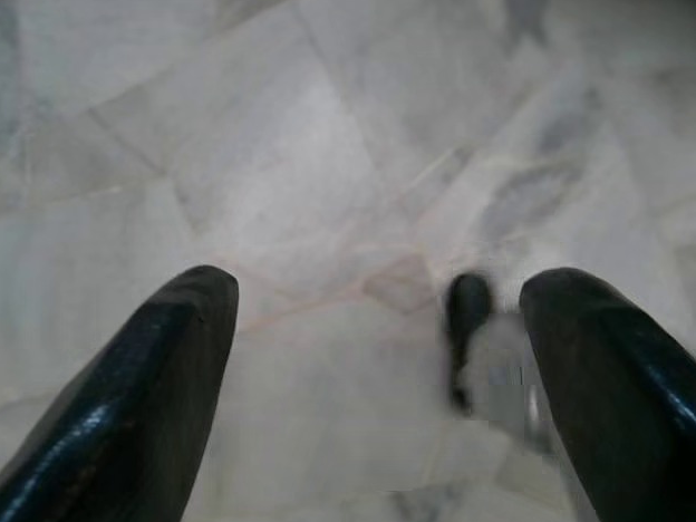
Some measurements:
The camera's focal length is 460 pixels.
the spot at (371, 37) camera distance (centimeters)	64.0
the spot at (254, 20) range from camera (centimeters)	64.6
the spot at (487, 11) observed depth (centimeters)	63.8
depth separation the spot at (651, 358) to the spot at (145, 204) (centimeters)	58.5
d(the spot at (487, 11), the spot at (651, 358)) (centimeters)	70.0
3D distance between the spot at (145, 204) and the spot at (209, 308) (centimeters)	63.4
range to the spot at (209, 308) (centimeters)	7.9
